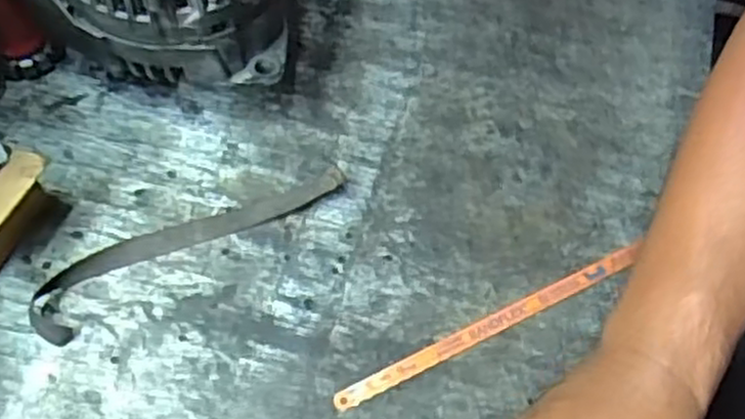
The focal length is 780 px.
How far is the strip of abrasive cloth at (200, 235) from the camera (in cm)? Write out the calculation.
Edge pixels: (38, 335), (335, 168)
Physical span ≈ 23.5 cm
Apparent span = √((335 − 38)² + (335 − 168)²) = 341 px
Depth = focal length × physical span ÷ apparent span = 780 × 23.5 ÷ 341 = 53.8 cm
